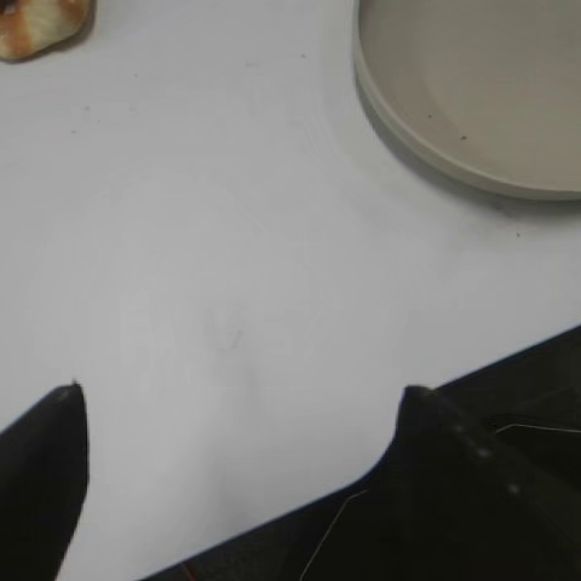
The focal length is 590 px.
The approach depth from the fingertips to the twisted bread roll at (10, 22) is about 30.6 cm.
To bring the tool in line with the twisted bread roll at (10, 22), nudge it left.
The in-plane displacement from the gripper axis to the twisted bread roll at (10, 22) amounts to 13.9 cm to the left and 8.3 cm up.
